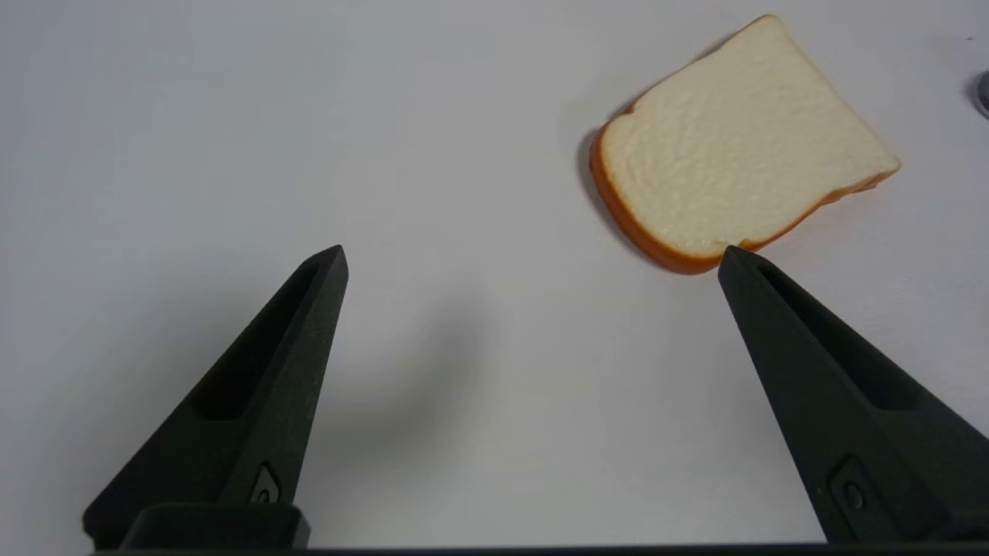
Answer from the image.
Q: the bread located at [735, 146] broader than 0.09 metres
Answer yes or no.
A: yes
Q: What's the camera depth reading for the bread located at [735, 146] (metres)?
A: 0.260
